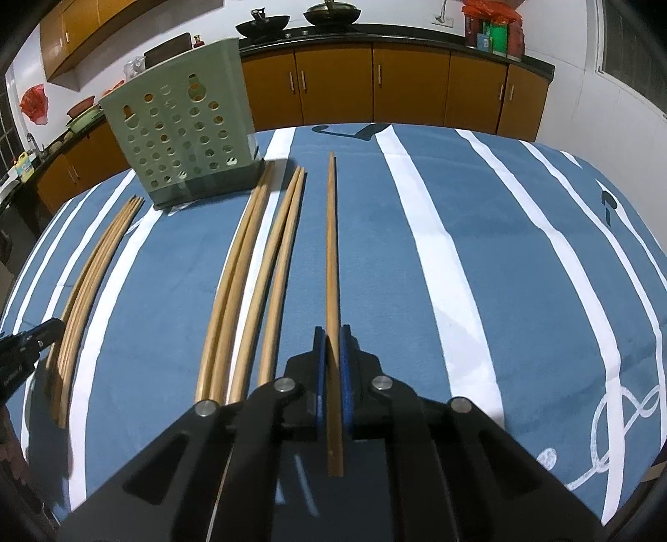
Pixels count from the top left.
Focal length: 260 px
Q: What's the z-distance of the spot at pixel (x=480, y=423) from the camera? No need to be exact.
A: Approximately 5 centimetres.
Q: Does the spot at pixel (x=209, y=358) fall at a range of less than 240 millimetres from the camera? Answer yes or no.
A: Yes
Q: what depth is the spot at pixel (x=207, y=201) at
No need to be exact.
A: 22 centimetres or so.
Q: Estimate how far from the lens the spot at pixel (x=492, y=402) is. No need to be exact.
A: The camera is 10 centimetres from the spot at pixel (x=492, y=402).
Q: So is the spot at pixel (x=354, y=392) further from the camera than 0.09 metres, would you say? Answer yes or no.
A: No
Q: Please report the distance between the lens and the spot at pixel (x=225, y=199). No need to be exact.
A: It's roughly 22 centimetres from the lens.
